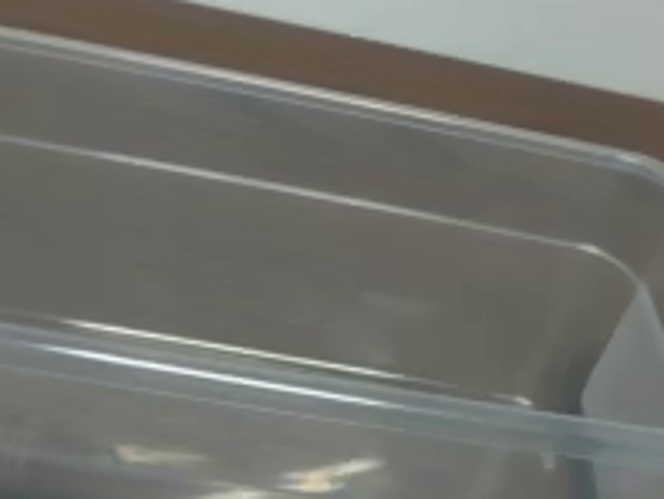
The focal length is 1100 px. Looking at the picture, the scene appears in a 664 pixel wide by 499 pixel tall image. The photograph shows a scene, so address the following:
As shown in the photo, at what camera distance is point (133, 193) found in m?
0.335

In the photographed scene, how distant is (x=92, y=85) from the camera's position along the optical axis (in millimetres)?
318

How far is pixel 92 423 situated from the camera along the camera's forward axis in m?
0.226

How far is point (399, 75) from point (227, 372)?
38.9cm

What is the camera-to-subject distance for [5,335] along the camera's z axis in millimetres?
212

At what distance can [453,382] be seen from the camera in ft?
1.207

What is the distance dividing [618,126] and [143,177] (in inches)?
13.09

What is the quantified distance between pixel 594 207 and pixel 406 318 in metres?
0.070

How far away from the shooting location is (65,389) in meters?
0.220

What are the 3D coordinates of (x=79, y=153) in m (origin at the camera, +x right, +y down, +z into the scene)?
(-0.075, -0.029, 0.328)

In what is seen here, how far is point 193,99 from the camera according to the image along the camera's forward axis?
320 mm

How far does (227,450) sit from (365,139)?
126mm

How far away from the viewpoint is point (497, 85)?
23.40 inches

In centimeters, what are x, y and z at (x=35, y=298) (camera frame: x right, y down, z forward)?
(-9.5, 1.5, 35.5)

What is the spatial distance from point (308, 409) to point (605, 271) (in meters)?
0.152

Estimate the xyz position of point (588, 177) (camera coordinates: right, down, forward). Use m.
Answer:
(0.078, -0.022, 0.329)

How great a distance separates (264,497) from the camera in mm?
238
